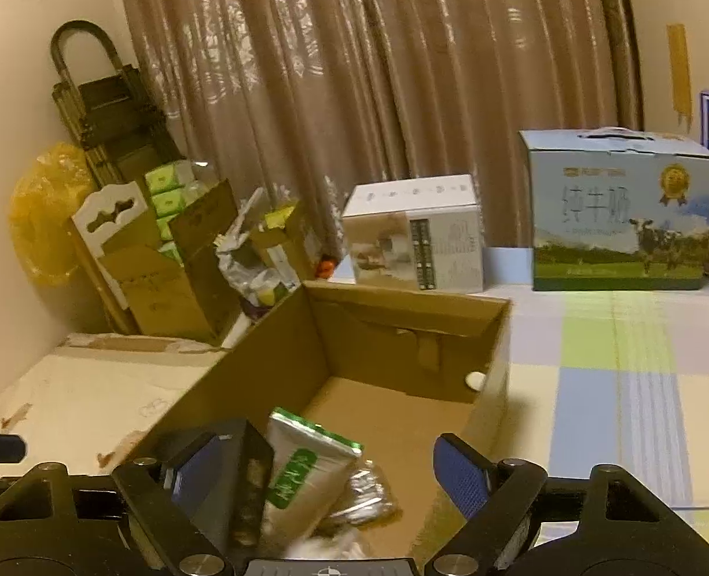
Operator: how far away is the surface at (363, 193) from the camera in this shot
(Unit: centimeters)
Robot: approx. 64.0cm
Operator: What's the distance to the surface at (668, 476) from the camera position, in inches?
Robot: approx. 11.2in
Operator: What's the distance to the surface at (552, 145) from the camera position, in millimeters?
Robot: approx. 483mm
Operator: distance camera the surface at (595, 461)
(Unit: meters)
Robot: approx. 0.326m
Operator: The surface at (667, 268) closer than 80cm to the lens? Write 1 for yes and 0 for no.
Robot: 1
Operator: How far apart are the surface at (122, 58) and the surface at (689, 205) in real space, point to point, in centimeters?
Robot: approx. 209.4cm
